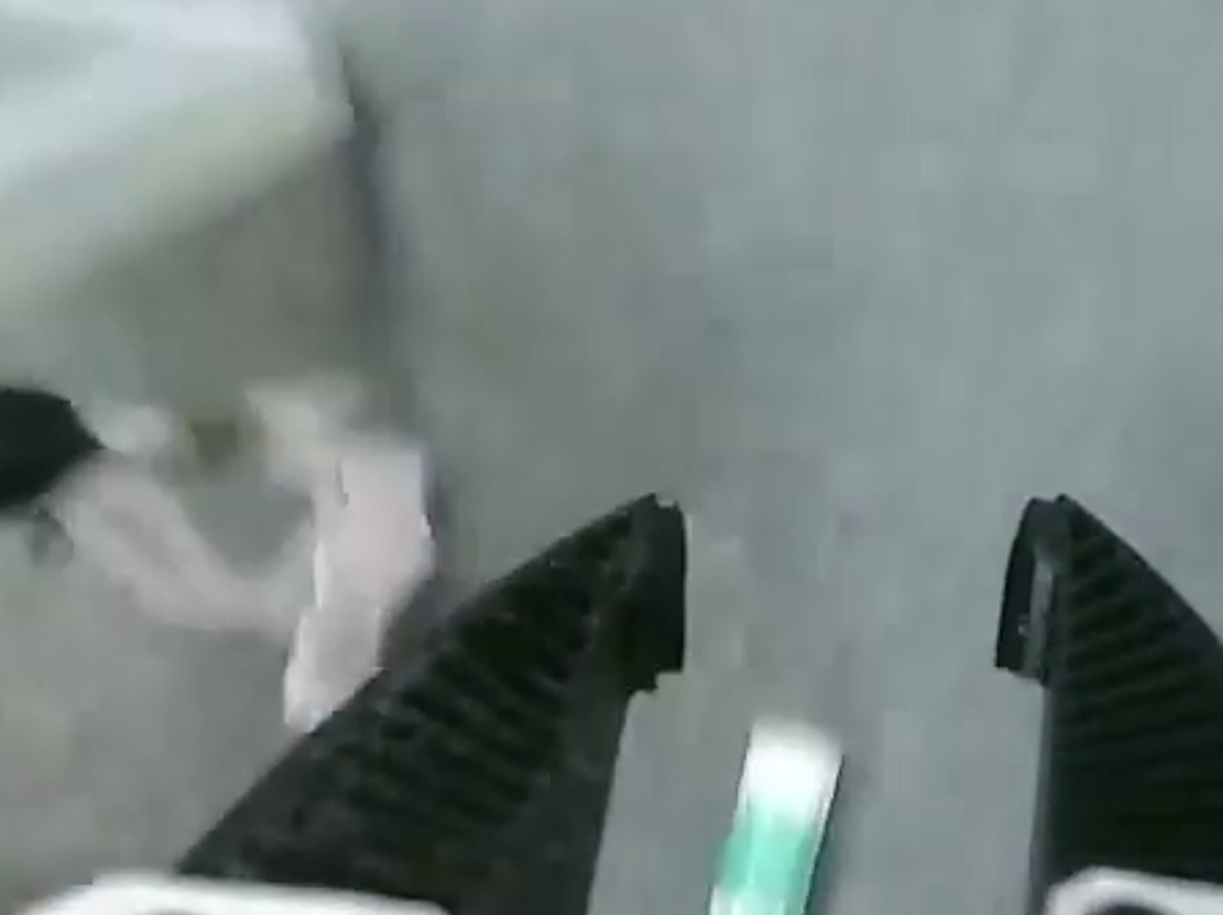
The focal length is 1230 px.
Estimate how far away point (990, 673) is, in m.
0.271
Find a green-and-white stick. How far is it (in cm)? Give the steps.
Location: (769, 856)
Edge pixels: (717, 862), (812, 886)
Apparent span = √((812 - 717)² + (886 - 862)²) = 98 px
Physical span ≈ 2.1 cm
Distance = focal length × physical span / apparent span = 1230 × 2.1 / 98 = 26.4 cm
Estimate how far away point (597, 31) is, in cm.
27.0
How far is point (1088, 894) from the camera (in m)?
0.075
